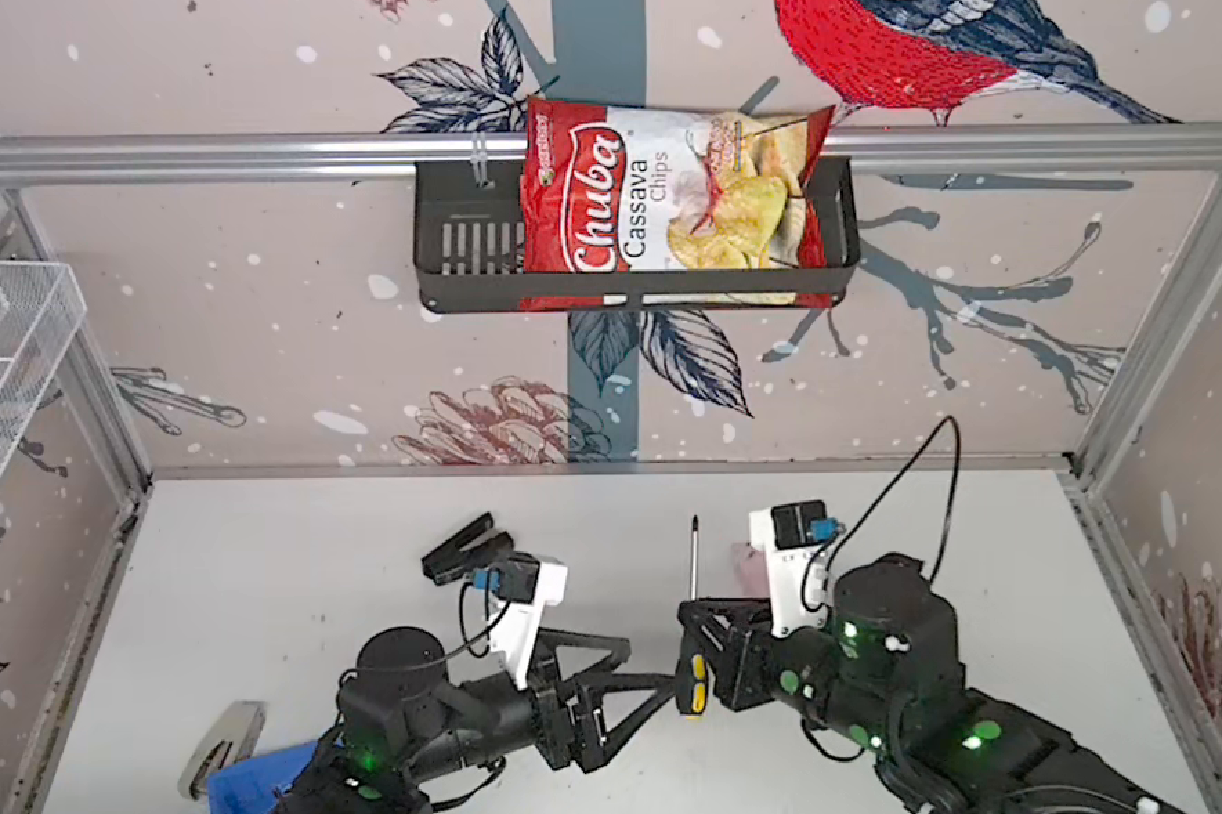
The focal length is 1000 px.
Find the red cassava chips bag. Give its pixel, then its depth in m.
(607, 190), 0.893 m
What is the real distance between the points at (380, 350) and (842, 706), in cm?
70.6
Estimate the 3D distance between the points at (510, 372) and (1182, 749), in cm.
81.3
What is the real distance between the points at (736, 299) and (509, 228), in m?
0.23
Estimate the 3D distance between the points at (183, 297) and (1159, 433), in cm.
112.4
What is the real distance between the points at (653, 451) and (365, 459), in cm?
36.2
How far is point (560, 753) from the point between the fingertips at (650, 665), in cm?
10.7
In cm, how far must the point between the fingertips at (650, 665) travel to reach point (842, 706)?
15.4
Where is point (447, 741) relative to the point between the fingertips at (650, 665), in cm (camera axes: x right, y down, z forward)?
-14.4, 4.5, -6.6
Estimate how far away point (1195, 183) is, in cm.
99.5
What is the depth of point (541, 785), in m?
0.96
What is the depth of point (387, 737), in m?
0.62
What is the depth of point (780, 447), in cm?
125.8
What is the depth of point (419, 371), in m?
1.18
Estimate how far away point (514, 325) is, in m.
1.13
